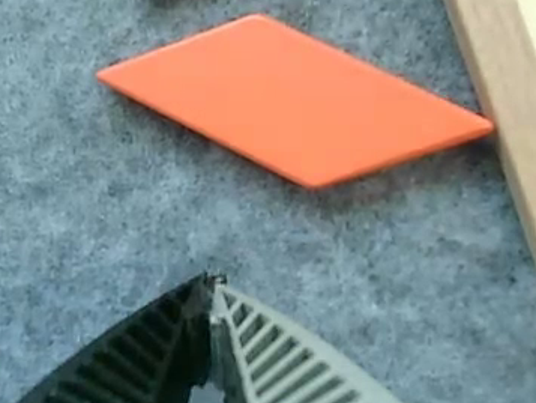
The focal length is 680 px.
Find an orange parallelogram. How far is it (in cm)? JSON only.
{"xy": [271, 92], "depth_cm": 12.5}
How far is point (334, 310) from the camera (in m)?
0.13
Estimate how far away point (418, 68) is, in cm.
13.0
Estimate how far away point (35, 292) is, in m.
0.14
